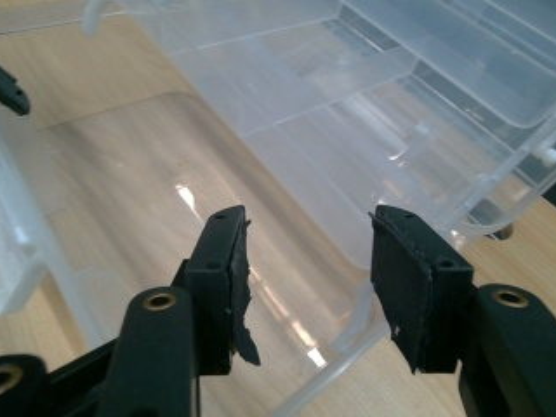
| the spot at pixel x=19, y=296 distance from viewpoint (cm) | 19.2 |
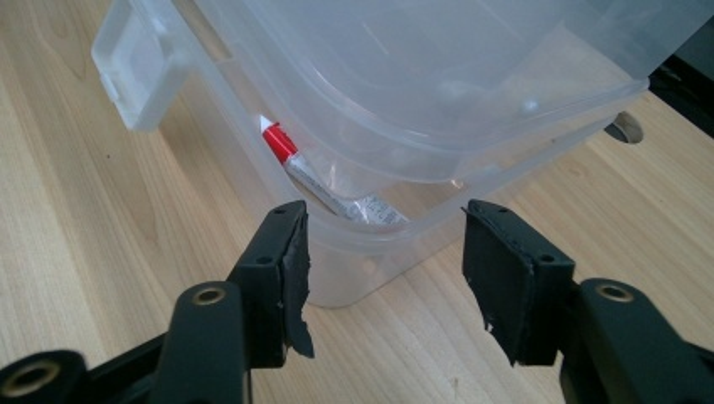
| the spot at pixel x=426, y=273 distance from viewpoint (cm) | 22.7 |
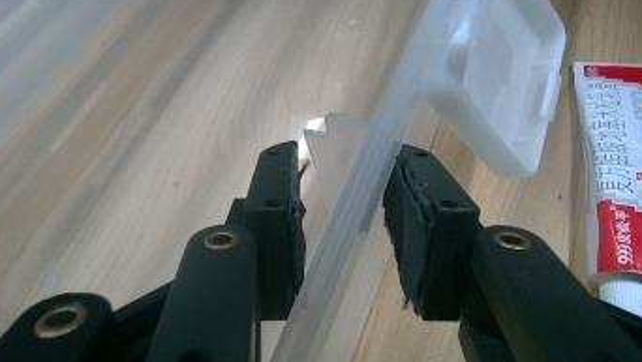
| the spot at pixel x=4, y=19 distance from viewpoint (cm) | 30.9 |
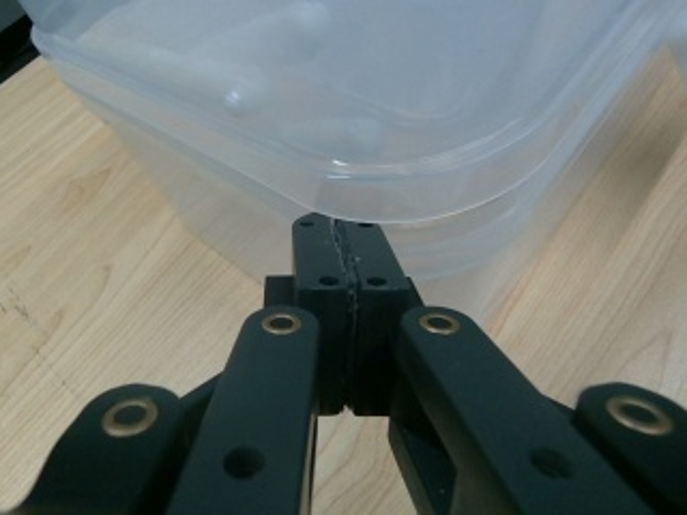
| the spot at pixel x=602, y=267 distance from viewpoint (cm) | 20.5 |
